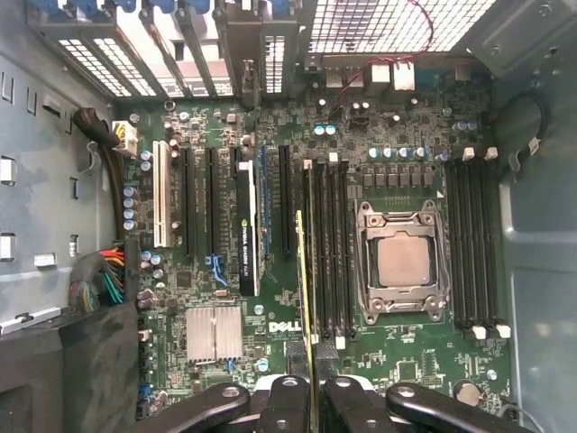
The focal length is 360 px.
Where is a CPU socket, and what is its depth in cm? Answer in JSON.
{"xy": [402, 262], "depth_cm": 29.7}
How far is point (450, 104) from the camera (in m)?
0.314
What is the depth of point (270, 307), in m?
0.298
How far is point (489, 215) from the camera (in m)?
0.307
